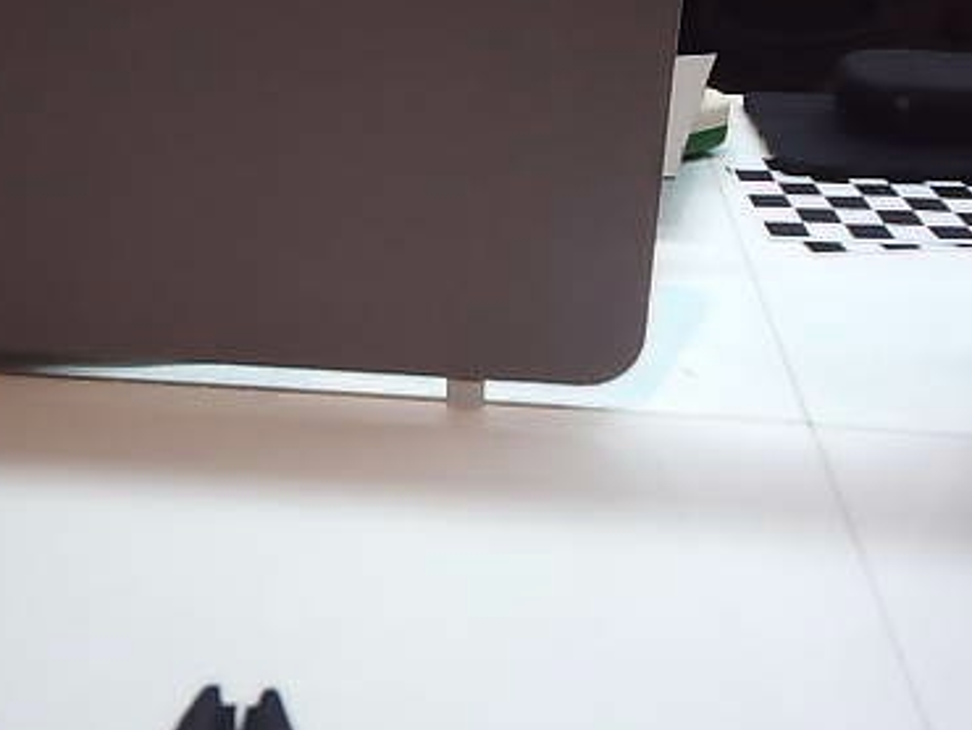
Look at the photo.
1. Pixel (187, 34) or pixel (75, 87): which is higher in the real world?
Pixel (187, 34).
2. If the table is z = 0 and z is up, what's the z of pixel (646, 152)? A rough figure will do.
Approx. 17 cm.
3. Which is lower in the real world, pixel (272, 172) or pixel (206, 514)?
Pixel (206, 514).
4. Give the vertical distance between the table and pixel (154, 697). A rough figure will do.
Approx. 0 cm.
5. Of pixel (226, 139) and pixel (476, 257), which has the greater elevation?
Pixel (226, 139).
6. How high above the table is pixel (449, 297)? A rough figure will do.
Approx. 8 cm.
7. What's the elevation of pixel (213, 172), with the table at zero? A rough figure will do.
Approx. 15 cm.
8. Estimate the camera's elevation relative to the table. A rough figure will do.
Approx. 37 cm.
